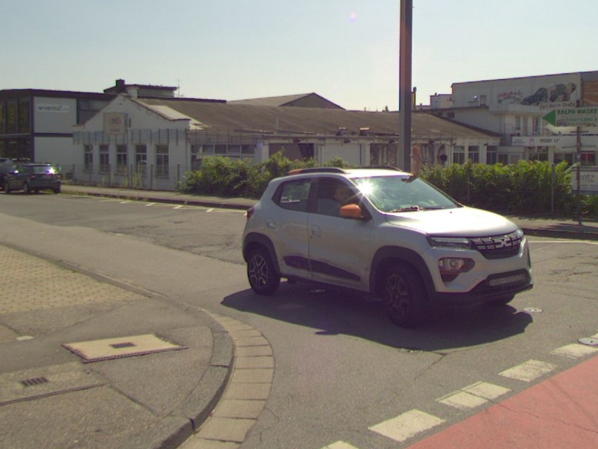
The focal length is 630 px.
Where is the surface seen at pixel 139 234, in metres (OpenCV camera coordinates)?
(-3.31, 0.19, 13.18)

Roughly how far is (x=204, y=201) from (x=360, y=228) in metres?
15.8

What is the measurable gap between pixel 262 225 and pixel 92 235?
6882 millimetres

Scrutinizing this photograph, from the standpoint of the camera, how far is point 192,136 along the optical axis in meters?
35.5

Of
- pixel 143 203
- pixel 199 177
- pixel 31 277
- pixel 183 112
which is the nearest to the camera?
pixel 31 277

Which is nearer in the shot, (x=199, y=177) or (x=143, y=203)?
(x=143, y=203)

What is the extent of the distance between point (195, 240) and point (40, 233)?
13.5 feet

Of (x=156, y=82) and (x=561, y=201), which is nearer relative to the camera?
(x=561, y=201)

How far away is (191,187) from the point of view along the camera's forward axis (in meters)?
26.1

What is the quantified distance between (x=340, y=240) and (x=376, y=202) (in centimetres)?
59

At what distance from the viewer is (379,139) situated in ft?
119

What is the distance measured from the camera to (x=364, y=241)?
20.8 ft

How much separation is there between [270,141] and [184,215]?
19935mm

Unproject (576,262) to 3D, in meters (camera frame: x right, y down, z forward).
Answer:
(4.02, 0.52, 9.11)

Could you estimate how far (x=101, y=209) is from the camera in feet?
64.0

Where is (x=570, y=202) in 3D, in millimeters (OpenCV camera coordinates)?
(6061, -487, 13943)

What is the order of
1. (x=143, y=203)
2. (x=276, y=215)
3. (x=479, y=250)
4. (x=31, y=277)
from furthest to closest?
(x=143, y=203) → (x=31, y=277) → (x=276, y=215) → (x=479, y=250)

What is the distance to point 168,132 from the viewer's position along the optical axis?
37.4m

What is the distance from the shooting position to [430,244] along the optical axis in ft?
18.6

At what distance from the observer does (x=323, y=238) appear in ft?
22.5

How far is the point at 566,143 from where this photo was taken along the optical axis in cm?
5605

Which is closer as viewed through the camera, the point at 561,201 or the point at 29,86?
the point at 561,201

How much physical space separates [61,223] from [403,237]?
12.2 meters
